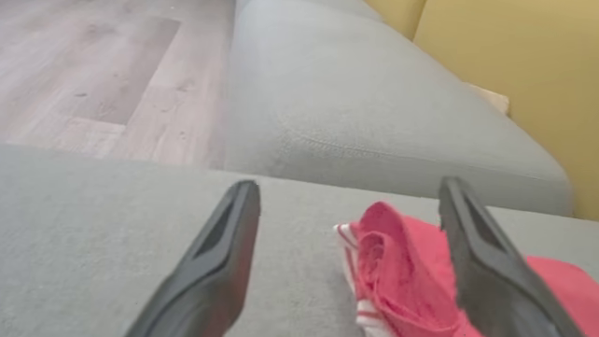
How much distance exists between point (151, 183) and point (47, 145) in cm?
81.6

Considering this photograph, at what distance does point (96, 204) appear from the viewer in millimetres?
347

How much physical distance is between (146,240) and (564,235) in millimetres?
414

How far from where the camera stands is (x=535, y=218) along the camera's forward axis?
48.9cm

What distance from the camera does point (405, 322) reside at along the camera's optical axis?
22.2cm

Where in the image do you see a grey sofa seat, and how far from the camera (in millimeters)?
(346, 86), 783 millimeters

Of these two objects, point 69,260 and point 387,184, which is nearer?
point 69,260

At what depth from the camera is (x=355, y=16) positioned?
146.9cm

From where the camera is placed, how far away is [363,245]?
278 millimetres

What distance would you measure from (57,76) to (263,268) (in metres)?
1.354

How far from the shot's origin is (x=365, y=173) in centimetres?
64.5

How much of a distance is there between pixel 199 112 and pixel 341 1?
73.4 cm

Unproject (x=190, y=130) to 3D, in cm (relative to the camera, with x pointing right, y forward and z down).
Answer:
(-30.0, 130.4, -10.8)

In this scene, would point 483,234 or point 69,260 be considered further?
point 69,260

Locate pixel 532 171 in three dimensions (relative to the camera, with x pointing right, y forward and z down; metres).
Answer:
(0.387, 0.723, 0.005)

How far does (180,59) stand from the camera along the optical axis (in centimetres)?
181.8

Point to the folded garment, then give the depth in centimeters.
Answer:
(422, 301), 23.4 centimeters

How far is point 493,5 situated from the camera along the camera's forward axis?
3.862 ft

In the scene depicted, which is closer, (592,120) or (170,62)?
(592,120)
